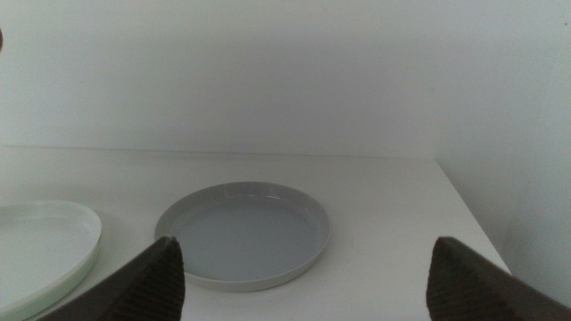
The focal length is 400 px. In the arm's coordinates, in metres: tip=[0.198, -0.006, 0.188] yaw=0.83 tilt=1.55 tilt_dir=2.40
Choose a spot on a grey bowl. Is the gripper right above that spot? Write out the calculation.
Grey bowl: at (248, 226)
Spot straight below the gripper: below the picture
Error right in the picture ~ -0.048 m
Error up in the picture ~ 0.303 m
Picture right, in the arm's axes = (cos(yaw), sin(yaw)) = (cos(0.83), sin(0.83)) = (0.675, 0.738)
Picture up, in the arm's axes = (-sin(yaw), cos(yaw)) = (-0.738, 0.675)
Move = error right * picture right + error up * picture up = -0.048 * (0.675, 0.738) + 0.303 * (-0.738, 0.675) = (-0.256, 0.169) m
Goal = tip + move = (0.198, -0.006) + (-0.256, 0.169) = (-0.058, 0.163) m
Distance to move = sqrt((-0.256)**2 + 0.169**2) = 0.307 m
Lined up (within 0.02 m)? 0.307 >= 0.02, so no
